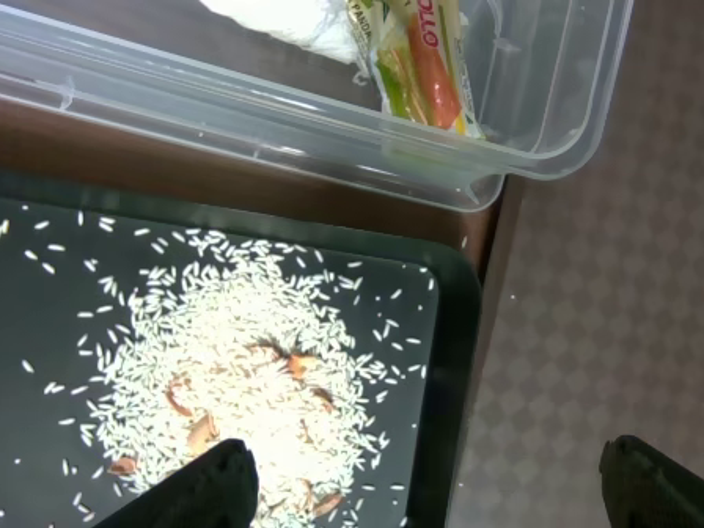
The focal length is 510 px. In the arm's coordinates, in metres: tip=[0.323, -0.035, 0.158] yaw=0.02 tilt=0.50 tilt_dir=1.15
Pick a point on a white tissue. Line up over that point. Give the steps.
White tissue: pixel (307, 25)
Going straight down, the gripper lands at: (349, 347)
Gap right in the picture ≈ -0.021 m
Gap up in the picture ≈ 0.142 m
Picture right, in the arm's axes = (cos(yaw), sin(yaw)) = (cos(0.02), sin(0.02)) = (1.000, 0.020)
Picture up, in the arm's axes = (-sin(yaw), cos(yaw)) = (-0.020, 1.000)
Move = gap right · picture right + gap up · picture up = -0.021 · (1.000, 0.020) + 0.142 · (-0.020, 1.000) = (-0.024, 0.142) m
Target = tip + move = (0.323, -0.035) + (-0.024, 0.142) = (0.299, 0.107) m
Distance to move = √((-0.024)² + 0.142²) = 0.144 m
Lined up before moving (within 0.02 m)? 0.144 ≥ 0.02, so no
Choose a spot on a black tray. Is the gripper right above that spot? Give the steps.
Black tray: pixel (0, 307)
Going straight down, the gripper lands at: (349, 347)
Gap right in the picture ≈ -0.153 m
Gap up in the picture ≈ 0.020 m
Picture right, in the arm's axes = (cos(yaw), sin(yaw)) = (cos(0.02), sin(0.02)) = (1.000, 0.020)
Picture up, in the arm's axes = (-sin(yaw), cos(yaw)) = (-0.020, 1.000)
Move = gap right · picture right + gap up · picture up = -0.153 · (1.000, 0.020) + 0.020 · (-0.020, 1.000) = (-0.153, 0.017) m
Target = tip + move = (0.323, -0.035) + (-0.153, 0.017) = (0.170, -0.018) m
Distance to move = √((-0.153)² + 0.017²) = 0.154 m
Lined up (within 0.02 m)? 0.154 ≥ 0.02, so no
